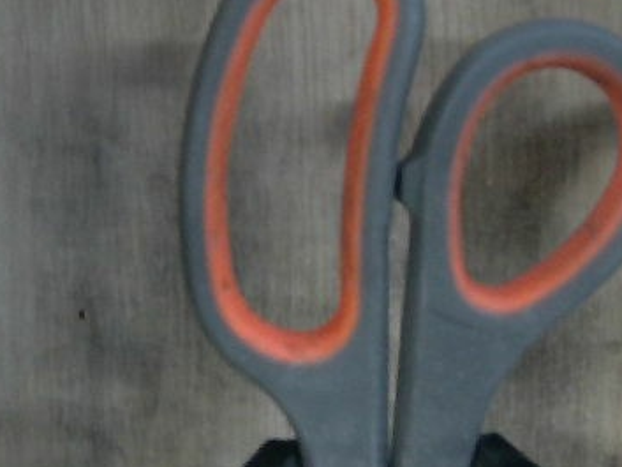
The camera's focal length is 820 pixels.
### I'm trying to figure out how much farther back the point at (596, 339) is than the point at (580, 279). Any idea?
1.4 inches.

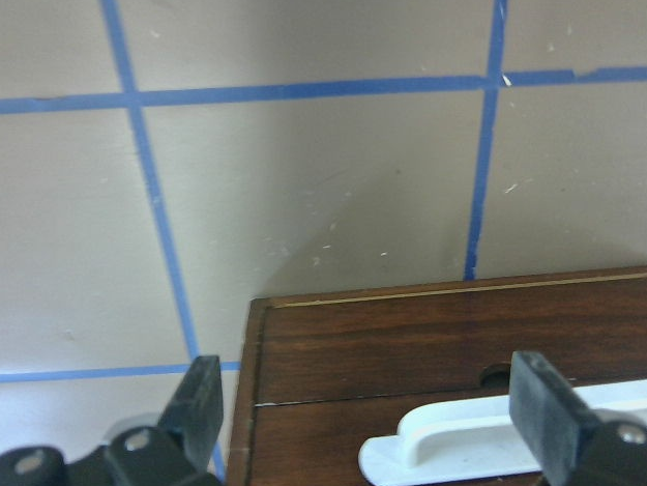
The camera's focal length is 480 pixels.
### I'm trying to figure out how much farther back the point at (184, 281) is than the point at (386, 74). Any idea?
2.8 inches.

